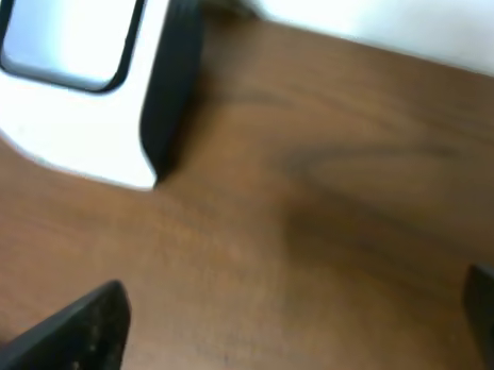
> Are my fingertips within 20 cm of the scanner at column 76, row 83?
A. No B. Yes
B
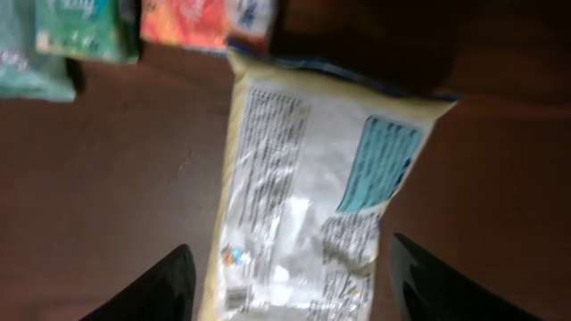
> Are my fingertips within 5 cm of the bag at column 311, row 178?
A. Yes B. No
B
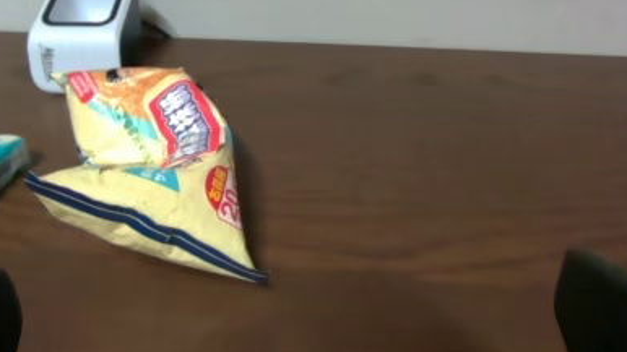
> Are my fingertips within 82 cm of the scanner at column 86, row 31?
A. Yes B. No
A
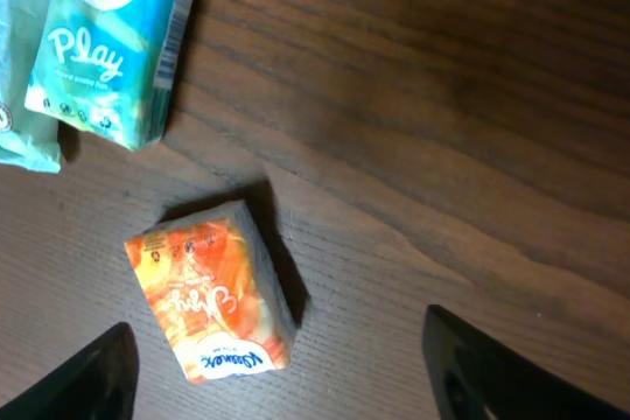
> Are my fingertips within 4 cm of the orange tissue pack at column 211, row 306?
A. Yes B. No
B
